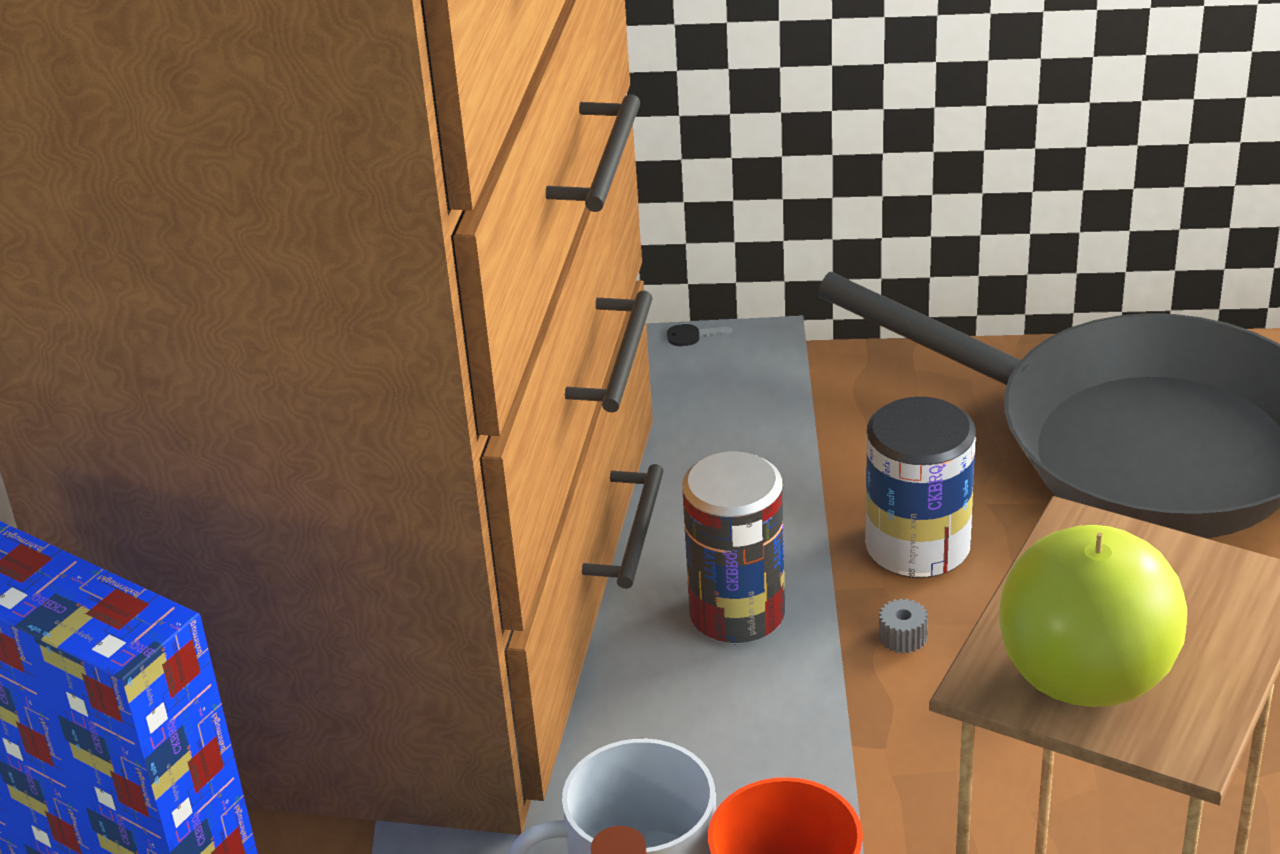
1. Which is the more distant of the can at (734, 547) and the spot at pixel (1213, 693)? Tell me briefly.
Looks like the can at (734, 547).
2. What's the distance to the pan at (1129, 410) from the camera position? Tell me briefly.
About 1.69 metres from the camera.
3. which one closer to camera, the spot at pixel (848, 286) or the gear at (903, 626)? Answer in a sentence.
That would be the gear at (903, 626).
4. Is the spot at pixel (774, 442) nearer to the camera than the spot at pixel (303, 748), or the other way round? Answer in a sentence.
The spot at pixel (303, 748) is closer.
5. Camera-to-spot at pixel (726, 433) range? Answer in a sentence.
I'd estimate 1.70 metres.
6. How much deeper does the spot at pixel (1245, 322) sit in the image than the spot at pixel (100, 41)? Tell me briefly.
0.93 metres, approximately.
